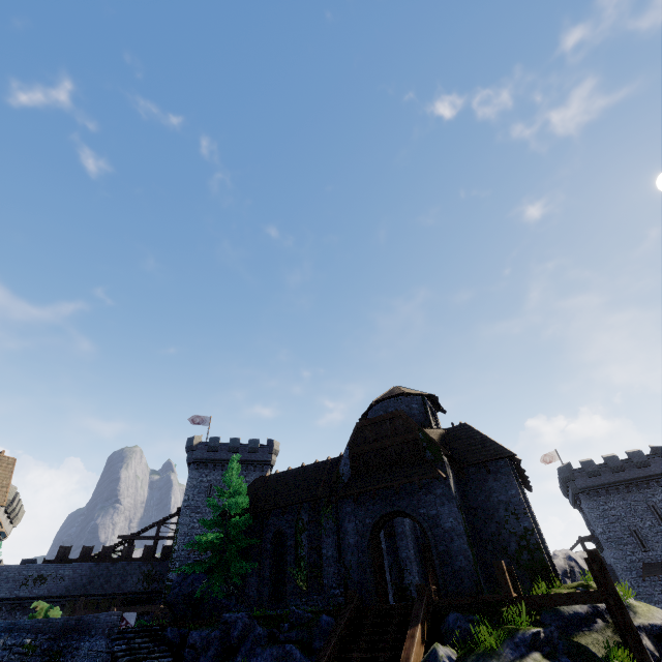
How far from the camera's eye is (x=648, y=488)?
38.0m

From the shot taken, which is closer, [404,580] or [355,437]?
[355,437]

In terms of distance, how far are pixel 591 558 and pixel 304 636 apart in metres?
10.3

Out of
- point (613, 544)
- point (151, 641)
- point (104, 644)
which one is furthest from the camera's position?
point (613, 544)

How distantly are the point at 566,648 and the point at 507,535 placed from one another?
6.92 m

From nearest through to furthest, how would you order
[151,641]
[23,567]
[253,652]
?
[253,652]
[151,641]
[23,567]

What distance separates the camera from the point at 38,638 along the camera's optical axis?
15422mm

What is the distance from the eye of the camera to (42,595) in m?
31.6

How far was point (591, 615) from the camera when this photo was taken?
12.5m

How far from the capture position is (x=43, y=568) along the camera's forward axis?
108ft

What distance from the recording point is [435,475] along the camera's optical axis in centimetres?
1656

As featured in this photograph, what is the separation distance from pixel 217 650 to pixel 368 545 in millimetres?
7609

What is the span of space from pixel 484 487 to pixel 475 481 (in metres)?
0.54

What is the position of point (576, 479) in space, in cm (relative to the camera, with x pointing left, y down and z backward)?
(-3057, 1847, -4119)

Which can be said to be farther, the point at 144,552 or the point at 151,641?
the point at 144,552

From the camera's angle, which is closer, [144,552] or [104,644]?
[104,644]

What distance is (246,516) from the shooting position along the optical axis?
71.8 feet

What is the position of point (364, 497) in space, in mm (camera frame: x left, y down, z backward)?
(-1852, 9146, -18234)

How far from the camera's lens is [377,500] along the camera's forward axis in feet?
58.4

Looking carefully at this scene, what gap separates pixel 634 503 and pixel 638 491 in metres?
1.43

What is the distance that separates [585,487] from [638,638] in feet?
129

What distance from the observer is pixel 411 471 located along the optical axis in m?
17.3

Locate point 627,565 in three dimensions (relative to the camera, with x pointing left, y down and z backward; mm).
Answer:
(-31840, 25172, -35562)
